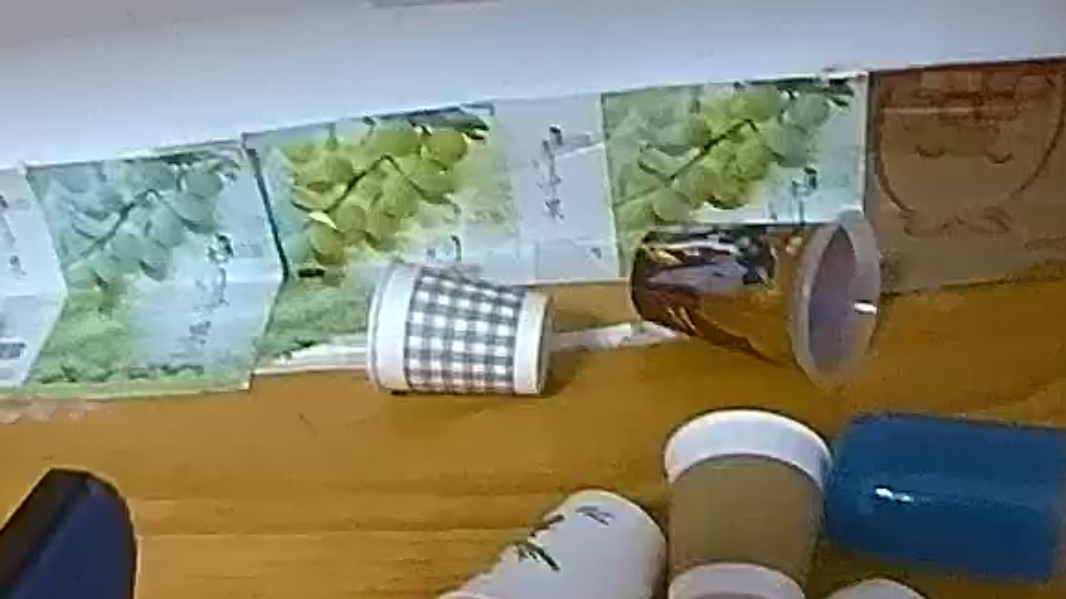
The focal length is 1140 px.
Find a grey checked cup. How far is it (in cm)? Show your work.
Pixel: (454, 324)
Edges: (366, 329), (554, 333)
Span in the image = sqrt((554 - 366)**2 + (333 - 329)**2) = 188 px
Physical span ~ 9.7 cm
Distance from the camera = focal length * physical span / span in the image = 1140 * 9.7 / 188 = 58.8 cm
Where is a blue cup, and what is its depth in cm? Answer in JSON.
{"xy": [951, 495], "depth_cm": 44.0}
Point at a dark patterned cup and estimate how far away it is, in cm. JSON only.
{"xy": [759, 289], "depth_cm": 56.1}
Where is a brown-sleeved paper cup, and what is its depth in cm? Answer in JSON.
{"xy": [737, 530], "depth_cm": 43.2}
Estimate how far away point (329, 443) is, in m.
0.574
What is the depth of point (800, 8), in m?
0.649
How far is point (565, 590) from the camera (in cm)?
40.2
